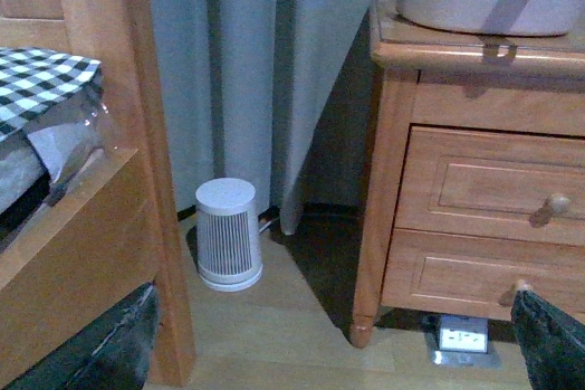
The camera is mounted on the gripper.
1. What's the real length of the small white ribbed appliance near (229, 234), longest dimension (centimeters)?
~22.0cm
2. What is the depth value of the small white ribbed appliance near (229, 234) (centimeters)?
~81.8cm
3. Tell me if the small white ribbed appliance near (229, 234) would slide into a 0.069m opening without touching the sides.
No
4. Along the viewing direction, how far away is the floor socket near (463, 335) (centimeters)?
~73.5cm
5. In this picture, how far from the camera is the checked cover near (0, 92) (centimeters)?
~32.3cm
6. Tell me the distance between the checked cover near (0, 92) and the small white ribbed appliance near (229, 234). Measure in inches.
~20.5in
